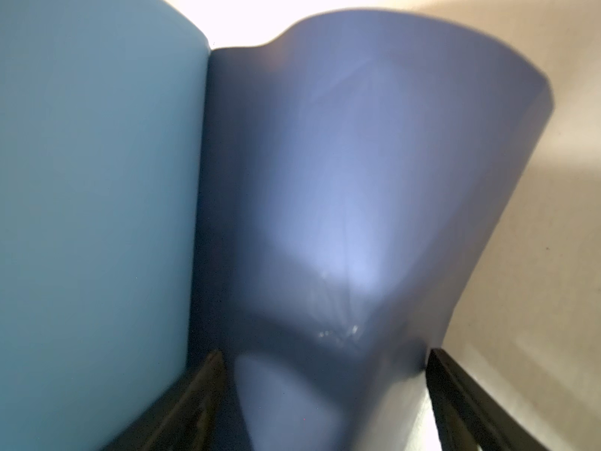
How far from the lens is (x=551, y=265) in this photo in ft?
0.282

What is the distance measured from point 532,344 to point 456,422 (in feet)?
0.140

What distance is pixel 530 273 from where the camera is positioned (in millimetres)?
90

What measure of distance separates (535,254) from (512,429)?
6.1 centimetres

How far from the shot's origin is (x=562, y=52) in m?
0.086

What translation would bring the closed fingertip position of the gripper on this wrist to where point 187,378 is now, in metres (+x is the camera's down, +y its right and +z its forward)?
(-0.006, -0.042, -0.016)

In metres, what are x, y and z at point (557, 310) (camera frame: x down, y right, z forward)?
(0.030, 0.095, 0.084)

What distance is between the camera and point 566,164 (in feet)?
0.274

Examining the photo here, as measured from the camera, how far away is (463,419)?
73 mm

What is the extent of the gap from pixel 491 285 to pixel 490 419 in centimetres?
5.3

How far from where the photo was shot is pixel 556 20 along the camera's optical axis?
0.288ft

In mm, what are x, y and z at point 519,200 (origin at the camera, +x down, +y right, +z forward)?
(-10, 89, 93)

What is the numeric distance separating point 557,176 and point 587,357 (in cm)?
6.1

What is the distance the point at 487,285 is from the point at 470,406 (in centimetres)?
5.0

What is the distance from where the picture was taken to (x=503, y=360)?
0.310 ft

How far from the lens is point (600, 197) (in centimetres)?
7.7

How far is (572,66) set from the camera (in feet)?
0.274

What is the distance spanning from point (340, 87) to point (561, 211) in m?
0.094

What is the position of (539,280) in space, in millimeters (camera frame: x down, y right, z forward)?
(20, 92, 88)
